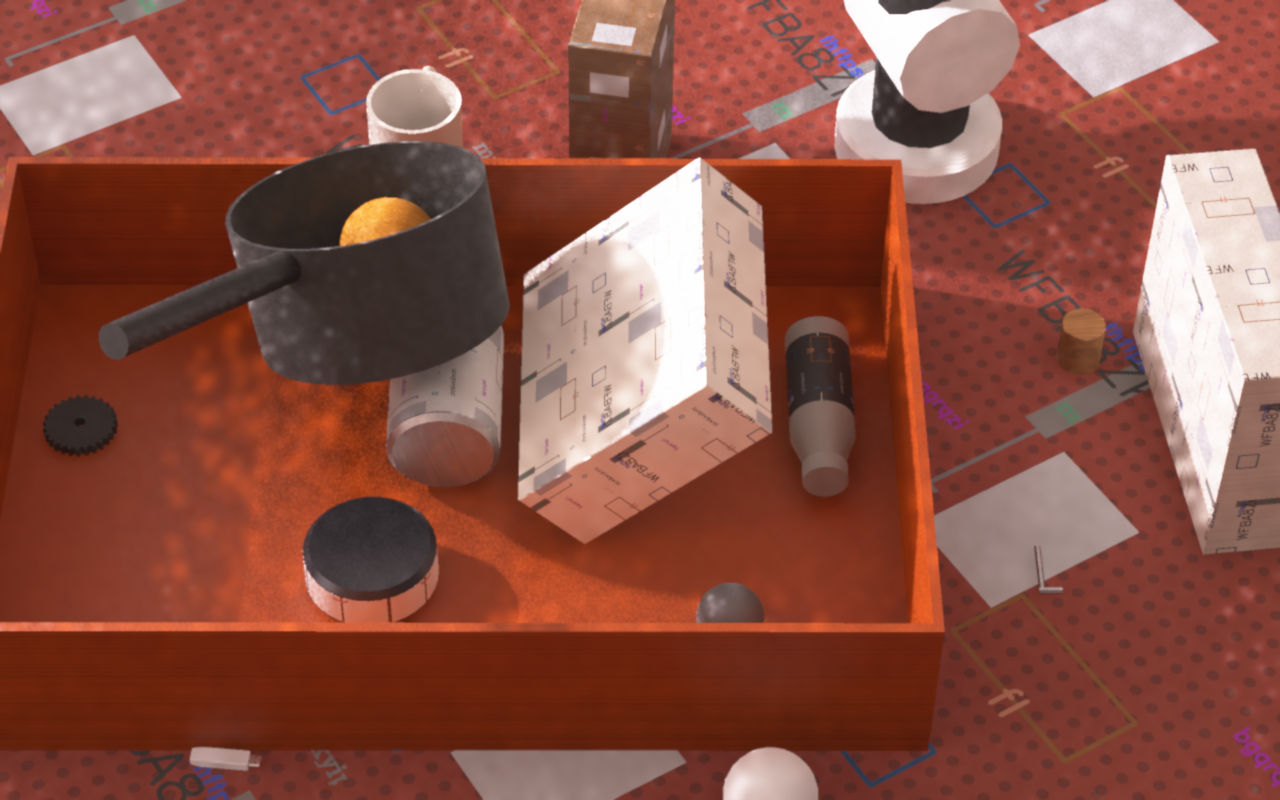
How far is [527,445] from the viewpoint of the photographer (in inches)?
77.41

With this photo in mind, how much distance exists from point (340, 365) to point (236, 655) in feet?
0.710

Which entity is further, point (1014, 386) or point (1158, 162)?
point (1158, 162)

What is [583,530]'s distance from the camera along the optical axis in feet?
6.445

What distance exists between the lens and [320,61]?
90.12 inches

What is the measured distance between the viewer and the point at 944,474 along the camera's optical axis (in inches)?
79.64

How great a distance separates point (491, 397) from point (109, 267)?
31.5 cm

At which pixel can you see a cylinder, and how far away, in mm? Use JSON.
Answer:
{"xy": [1080, 341], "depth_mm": 2059}

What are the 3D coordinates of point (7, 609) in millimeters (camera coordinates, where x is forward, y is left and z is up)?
(1936, 402, -133)

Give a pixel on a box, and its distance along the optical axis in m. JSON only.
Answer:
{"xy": [1217, 343], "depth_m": 1.904}

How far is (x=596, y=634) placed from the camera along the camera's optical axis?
1784 mm

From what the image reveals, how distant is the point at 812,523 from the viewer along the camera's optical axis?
1.990m

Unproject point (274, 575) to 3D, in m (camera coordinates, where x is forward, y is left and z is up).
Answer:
(1.956, 0.235, -0.113)

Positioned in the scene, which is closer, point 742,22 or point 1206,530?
point 1206,530

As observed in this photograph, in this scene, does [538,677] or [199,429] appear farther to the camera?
[199,429]

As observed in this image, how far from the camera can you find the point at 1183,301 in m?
1.974

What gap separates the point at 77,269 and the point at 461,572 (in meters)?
0.376

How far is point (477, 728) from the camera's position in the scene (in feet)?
6.079

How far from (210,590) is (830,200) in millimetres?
495
